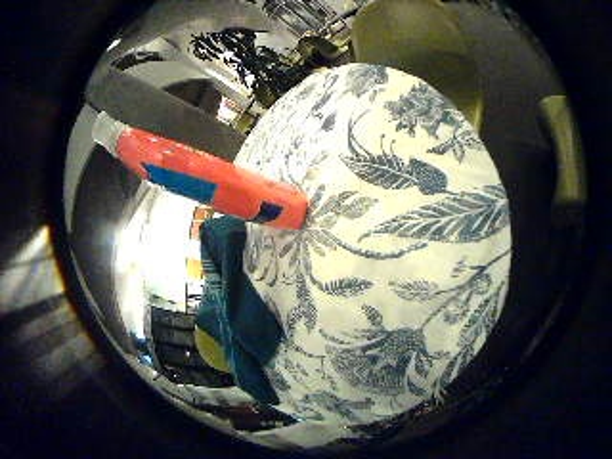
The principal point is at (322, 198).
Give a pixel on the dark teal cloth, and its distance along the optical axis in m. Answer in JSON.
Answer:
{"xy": [234, 306], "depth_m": 0.163}

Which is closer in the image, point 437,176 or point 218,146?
point 437,176

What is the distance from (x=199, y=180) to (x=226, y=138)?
5.646ft

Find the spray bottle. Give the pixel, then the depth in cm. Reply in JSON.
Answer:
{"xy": [205, 180], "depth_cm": 8.3}

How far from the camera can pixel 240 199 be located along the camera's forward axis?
10.2 centimetres

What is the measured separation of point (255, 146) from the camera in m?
0.437

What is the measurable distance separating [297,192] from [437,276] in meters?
0.155

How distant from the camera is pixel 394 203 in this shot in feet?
0.346

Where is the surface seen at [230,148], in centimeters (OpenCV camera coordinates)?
(-105.7, -48.2, 137.3)

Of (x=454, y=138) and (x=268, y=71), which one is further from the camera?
(x=268, y=71)

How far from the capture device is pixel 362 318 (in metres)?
0.087

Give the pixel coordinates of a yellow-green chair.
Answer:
[421, 43]

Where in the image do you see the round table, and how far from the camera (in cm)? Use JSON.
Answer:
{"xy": [412, 240], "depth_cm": 8.9}

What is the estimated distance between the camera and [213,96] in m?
3.169

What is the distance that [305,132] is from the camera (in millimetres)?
236

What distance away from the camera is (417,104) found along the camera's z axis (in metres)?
0.115

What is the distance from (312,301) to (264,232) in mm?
135

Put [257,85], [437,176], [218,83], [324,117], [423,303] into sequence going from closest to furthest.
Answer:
[423,303] < [437,176] < [324,117] < [257,85] < [218,83]

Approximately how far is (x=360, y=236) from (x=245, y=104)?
474.4 cm

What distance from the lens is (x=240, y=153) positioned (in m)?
0.596

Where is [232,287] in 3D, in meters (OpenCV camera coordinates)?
(-0.155, 0.159, 0.182)
